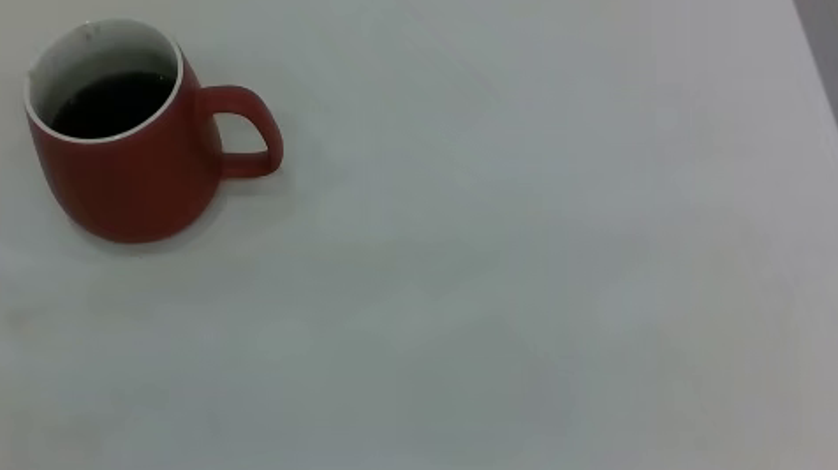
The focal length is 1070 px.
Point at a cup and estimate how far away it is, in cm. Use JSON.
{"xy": [136, 185], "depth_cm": 52.7}
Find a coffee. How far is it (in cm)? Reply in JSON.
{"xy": [117, 102], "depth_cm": 57.1}
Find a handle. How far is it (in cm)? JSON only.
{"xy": [215, 99], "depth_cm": 54.3}
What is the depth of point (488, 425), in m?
0.512
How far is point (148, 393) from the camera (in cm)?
53.9
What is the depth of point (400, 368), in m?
0.530
